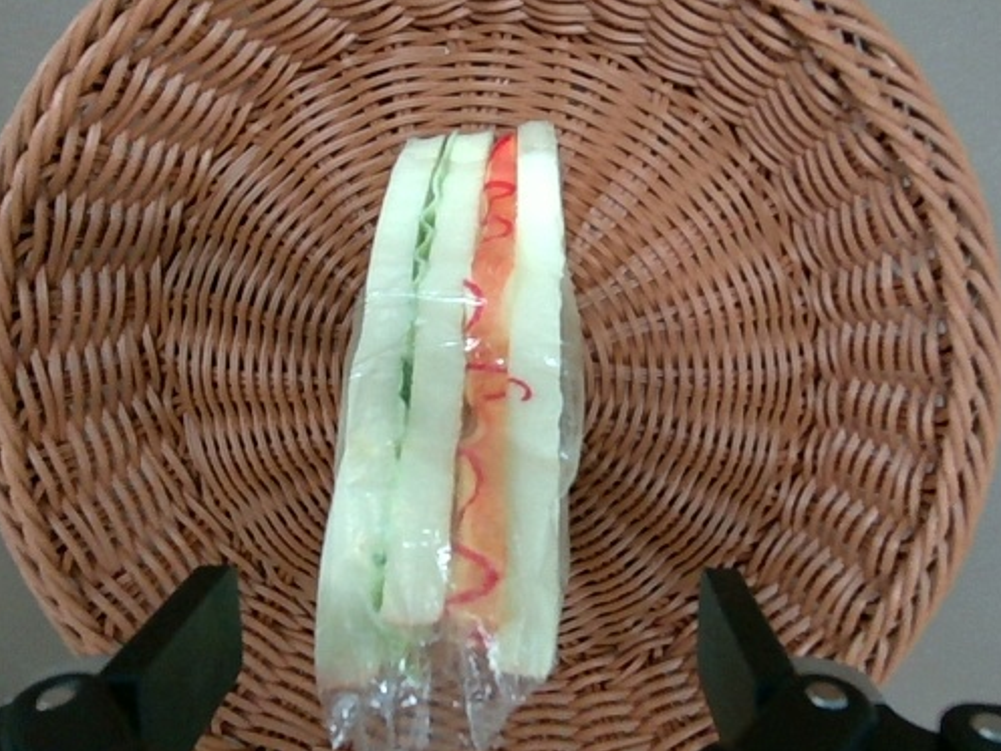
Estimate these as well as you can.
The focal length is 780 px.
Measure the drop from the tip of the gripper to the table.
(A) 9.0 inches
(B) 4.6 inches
B

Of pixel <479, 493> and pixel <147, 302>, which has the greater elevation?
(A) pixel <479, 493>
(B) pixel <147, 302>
A

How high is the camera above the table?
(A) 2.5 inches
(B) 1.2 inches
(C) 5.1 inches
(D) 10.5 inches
D

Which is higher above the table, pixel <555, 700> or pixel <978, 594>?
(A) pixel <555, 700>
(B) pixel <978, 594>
A

